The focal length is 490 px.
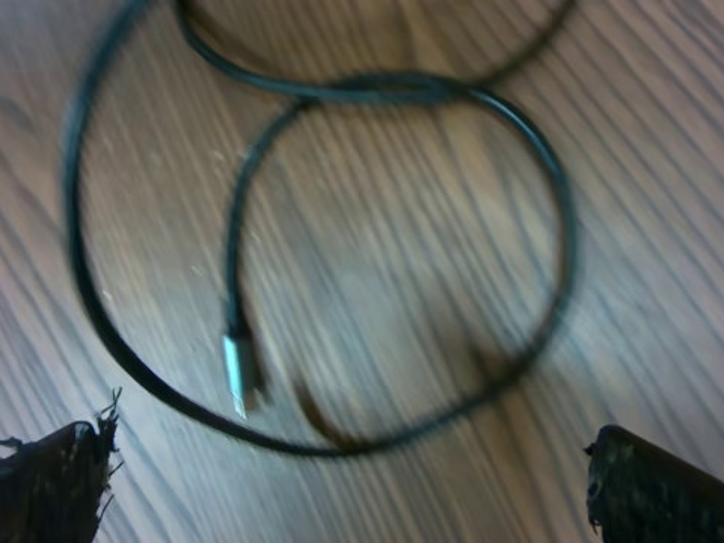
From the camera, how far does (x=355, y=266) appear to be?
18.0 cm

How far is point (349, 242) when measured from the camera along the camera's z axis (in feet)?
0.594

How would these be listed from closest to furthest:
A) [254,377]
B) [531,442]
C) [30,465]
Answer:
[30,465]
[531,442]
[254,377]

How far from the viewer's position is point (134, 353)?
0.640ft

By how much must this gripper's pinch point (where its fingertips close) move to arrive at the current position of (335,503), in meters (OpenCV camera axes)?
(-0.008, 0.049, 0.081)

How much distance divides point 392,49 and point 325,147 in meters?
0.044

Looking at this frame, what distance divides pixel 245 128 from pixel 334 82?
39 millimetres

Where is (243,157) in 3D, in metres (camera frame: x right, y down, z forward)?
(-0.047, -0.045, 0.191)

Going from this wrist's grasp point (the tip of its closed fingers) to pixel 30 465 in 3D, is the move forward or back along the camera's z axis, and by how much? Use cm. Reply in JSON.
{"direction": "back", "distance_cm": 2.4}

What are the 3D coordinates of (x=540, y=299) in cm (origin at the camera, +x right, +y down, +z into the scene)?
(6.0, 0.9, 16.7)

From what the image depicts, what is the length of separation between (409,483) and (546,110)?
138 mm

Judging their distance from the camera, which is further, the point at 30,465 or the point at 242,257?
the point at 242,257

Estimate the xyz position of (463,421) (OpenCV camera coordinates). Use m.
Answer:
(0.035, 0.052, 0.169)

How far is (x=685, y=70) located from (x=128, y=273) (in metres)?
0.217

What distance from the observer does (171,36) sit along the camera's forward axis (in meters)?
0.201

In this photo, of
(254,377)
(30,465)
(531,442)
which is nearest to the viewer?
(30,465)

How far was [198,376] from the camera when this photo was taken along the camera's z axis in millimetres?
189

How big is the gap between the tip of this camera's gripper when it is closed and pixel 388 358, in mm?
81

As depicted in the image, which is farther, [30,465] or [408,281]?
[408,281]

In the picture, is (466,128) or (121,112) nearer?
(466,128)

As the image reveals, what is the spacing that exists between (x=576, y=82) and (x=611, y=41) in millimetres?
18

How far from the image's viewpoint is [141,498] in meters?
0.191

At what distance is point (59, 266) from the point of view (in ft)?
0.672

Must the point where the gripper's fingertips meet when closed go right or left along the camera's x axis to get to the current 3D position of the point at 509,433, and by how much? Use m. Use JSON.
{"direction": "right", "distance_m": 0.051}

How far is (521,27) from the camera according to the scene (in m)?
0.174

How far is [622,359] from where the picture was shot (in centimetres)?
16.0

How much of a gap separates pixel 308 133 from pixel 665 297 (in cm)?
13.7
